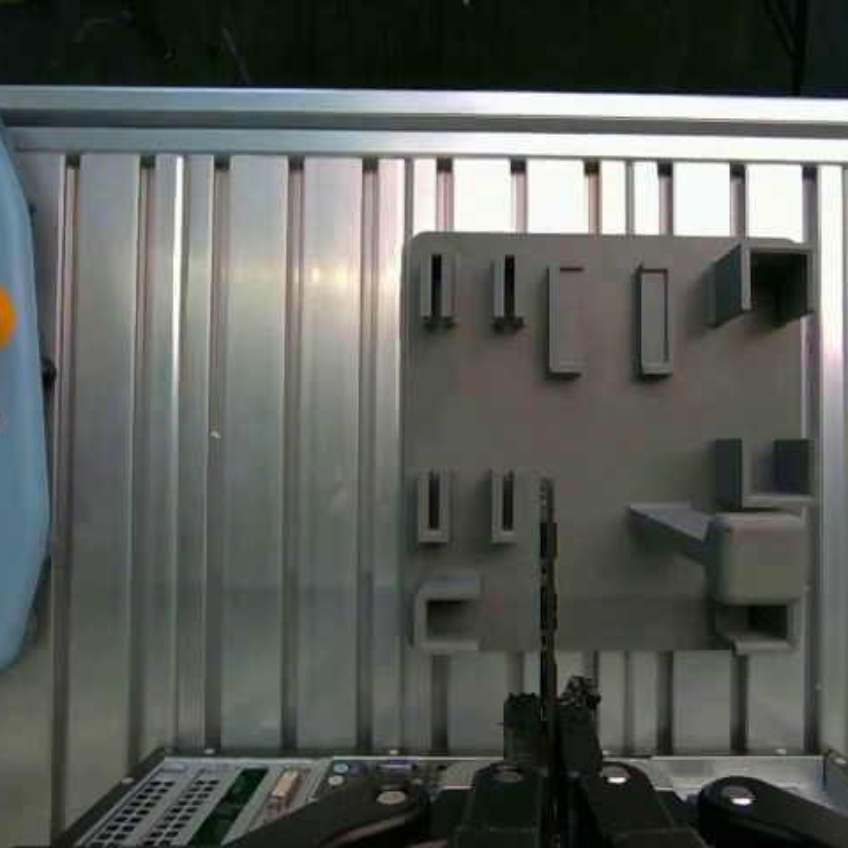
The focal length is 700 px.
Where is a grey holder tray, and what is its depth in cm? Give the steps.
Position in the image: (619, 366)
Edges: (606, 649), (610, 237)
Apparent size = sqrt((610 - 606)**2 + (649 - 237)**2) = 412 px
Actual size ~ 21.4 cm
Distance = focal length * actual size / apparent size = 700 * 21.4 / 412 = 36.4 cm
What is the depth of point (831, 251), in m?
0.376
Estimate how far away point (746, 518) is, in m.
0.228
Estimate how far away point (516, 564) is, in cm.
36.2
